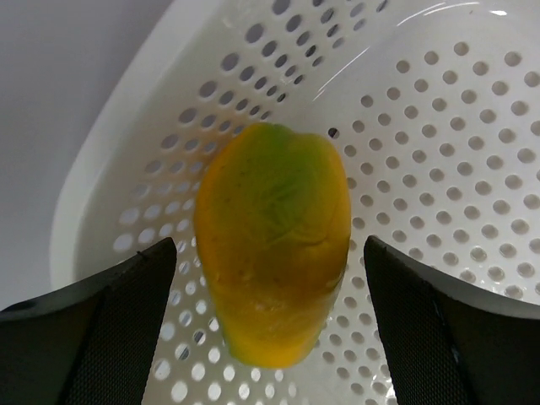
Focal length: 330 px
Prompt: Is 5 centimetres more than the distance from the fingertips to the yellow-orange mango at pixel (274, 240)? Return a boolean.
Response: True

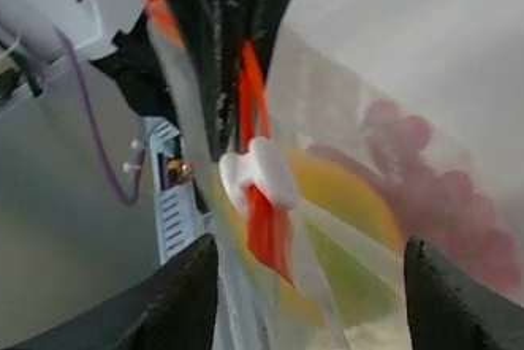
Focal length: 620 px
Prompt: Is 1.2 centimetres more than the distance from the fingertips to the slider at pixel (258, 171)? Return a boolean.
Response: False

